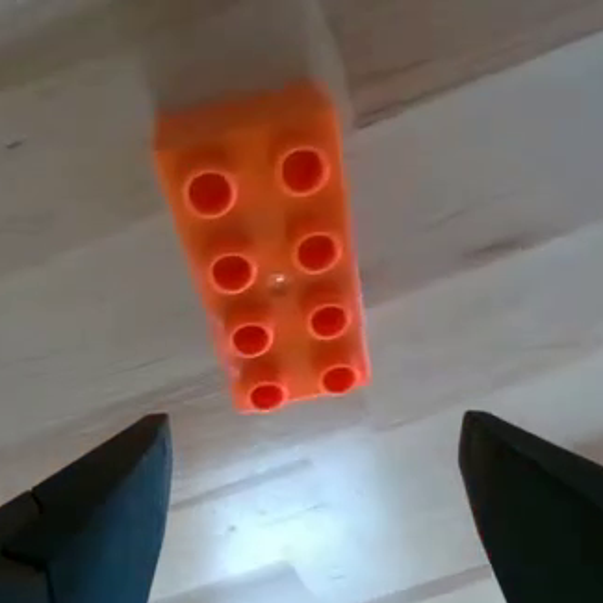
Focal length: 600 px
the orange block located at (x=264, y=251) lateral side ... Left.
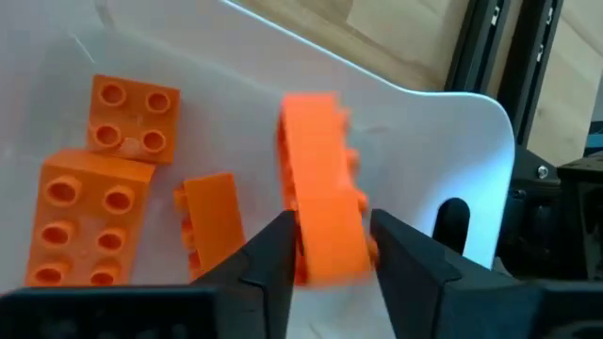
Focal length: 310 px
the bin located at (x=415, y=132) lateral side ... Right.
